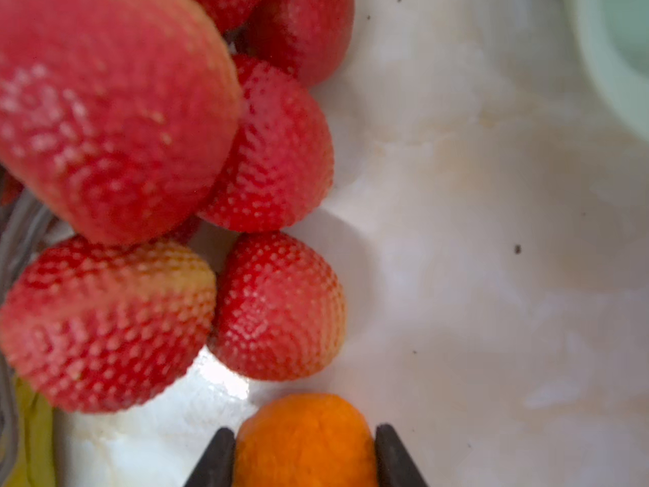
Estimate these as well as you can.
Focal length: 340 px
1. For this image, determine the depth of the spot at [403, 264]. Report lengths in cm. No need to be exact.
That's 11 cm.
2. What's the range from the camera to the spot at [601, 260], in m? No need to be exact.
Maybe 0.11 m.
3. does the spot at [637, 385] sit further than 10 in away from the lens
Nope
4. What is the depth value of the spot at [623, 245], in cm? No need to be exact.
About 11 cm from the camera.
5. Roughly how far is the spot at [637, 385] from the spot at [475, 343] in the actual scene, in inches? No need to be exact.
About 2 in, straight-line.
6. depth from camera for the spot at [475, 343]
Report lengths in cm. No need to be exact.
Looks like 11 cm.
